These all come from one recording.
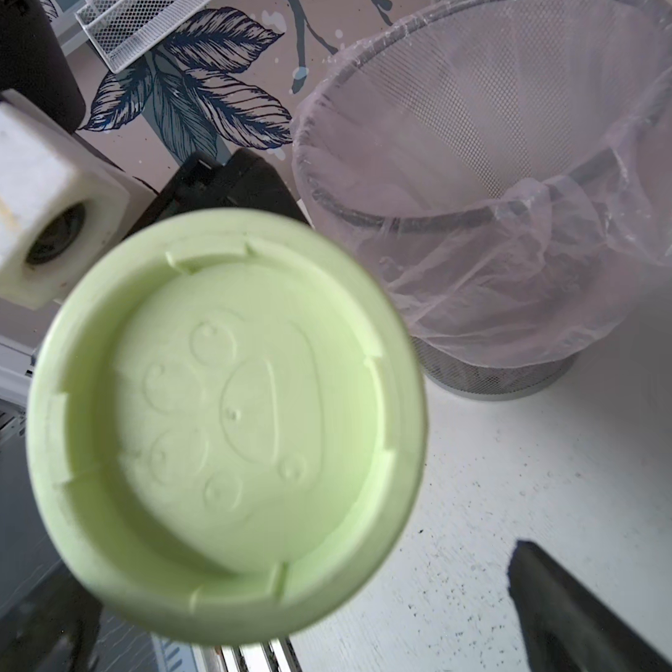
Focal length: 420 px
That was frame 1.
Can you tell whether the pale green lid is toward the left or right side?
left
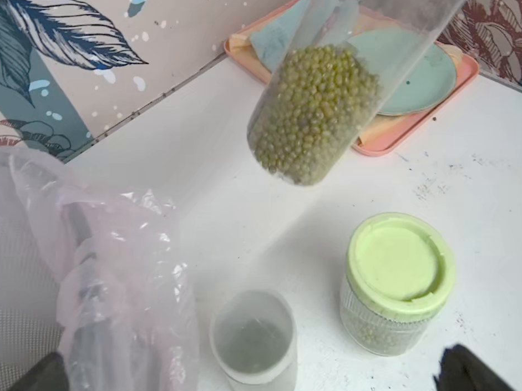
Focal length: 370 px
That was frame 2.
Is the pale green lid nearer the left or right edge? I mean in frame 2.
right
